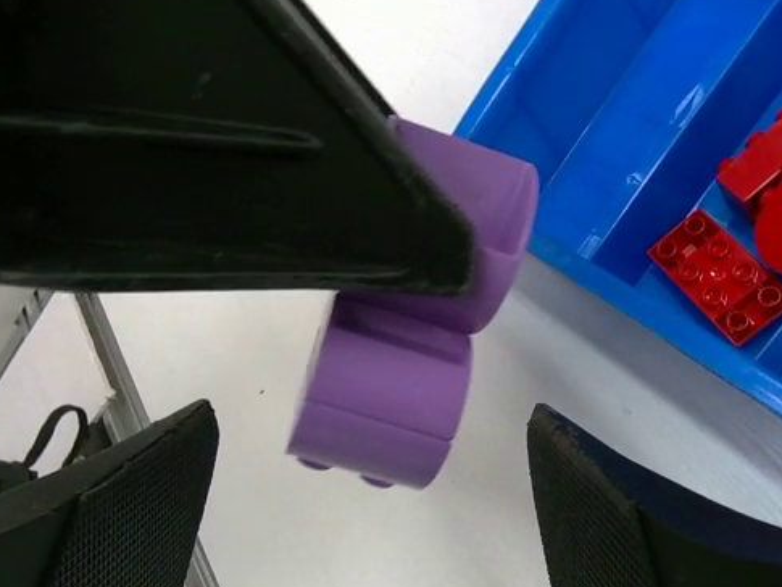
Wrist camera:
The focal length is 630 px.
### After flipping this image so top swaps with bottom, is the red lego near x=703, y=258 on the left or right?
right

### Which side of centre, left or right, is the only one the red lego near x=703, y=258 is present in?
right

### Would shoving the blue tray near x=648, y=60 leftward bring it closer to the middle of the picture?
yes

### Should a planner that only sees the right half of the picture be able to grasp the blue tray near x=648, y=60?
yes

